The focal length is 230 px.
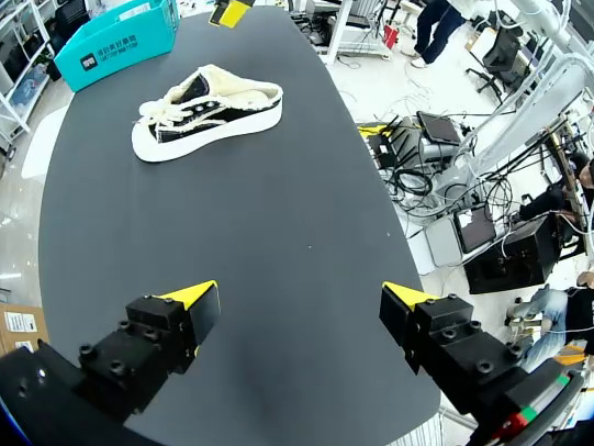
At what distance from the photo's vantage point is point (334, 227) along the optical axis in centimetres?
32.7

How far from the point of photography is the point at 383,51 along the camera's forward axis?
1535mm

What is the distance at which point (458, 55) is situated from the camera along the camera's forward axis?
204.8 cm

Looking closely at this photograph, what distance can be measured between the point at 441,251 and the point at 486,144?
1453 mm

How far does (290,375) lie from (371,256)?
0.665ft

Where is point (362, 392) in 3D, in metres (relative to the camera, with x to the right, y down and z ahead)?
(0.093, 0.251, 0.263)

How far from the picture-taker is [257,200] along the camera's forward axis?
325 mm

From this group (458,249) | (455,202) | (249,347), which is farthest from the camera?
(455,202)

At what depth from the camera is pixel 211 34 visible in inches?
17.27

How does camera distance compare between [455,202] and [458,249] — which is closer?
[458,249]

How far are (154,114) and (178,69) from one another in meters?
0.235

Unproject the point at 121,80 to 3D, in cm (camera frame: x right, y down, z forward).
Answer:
(-44.3, -34.0, 36.9)

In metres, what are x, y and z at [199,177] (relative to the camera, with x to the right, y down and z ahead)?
(-0.148, -0.067, 0.324)

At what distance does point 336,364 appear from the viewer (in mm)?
274

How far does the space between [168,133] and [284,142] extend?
18.5cm

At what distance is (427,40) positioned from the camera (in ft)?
4.886

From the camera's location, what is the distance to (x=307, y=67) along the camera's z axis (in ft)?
1.379

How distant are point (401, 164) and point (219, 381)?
1.226 m

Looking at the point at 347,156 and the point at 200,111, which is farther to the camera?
the point at 347,156

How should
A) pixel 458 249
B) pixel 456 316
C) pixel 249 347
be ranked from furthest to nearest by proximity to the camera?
pixel 458 249
pixel 249 347
pixel 456 316

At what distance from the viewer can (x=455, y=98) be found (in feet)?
5.419

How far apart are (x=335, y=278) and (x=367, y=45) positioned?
199.5 cm

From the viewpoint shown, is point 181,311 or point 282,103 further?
point 282,103
